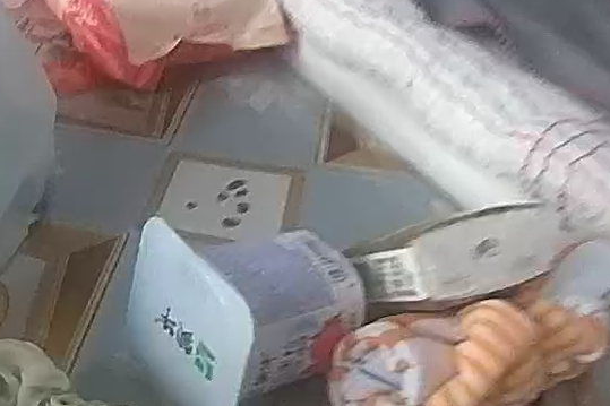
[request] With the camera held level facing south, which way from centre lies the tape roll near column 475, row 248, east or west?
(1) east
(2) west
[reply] 2
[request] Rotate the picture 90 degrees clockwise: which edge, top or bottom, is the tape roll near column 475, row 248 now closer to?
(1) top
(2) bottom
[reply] 2
